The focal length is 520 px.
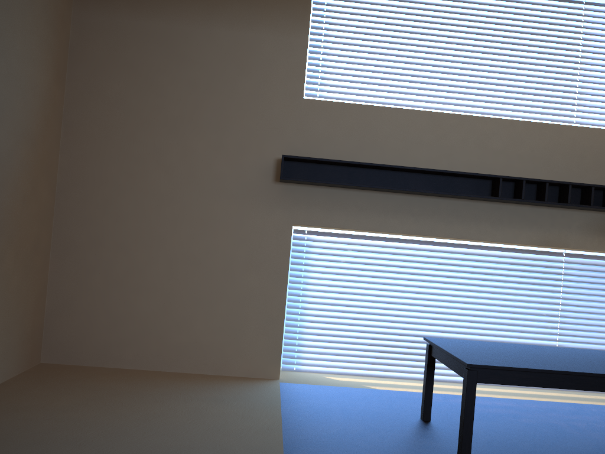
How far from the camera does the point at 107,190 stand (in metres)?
4.61

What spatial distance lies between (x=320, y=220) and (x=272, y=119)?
3.30ft

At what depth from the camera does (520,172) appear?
4830 mm

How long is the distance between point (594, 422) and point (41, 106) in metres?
5.08

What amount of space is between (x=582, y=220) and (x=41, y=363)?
5.04 metres

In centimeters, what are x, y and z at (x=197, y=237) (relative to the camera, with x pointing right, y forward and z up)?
(-94, 466, 3)

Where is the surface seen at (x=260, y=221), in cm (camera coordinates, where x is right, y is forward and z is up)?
(-37, 469, 17)

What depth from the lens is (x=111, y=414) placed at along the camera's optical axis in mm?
3448

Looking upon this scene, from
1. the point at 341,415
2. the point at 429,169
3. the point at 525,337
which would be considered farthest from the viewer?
the point at 525,337

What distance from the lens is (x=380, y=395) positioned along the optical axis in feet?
14.6

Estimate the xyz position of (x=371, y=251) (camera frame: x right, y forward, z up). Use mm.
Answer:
(670, 5096, -104)

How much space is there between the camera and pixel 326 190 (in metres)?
4.73

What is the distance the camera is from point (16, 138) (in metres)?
3.82

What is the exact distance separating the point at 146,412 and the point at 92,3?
351cm

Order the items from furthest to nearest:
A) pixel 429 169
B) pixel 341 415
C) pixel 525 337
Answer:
pixel 525 337, pixel 429 169, pixel 341 415

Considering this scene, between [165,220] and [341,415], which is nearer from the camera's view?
[341,415]

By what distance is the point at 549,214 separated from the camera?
484 centimetres

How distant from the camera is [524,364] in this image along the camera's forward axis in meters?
3.20

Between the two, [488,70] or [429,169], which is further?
[488,70]

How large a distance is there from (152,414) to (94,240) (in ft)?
5.88

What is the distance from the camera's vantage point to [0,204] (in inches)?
145

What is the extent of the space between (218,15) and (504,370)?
12.3ft
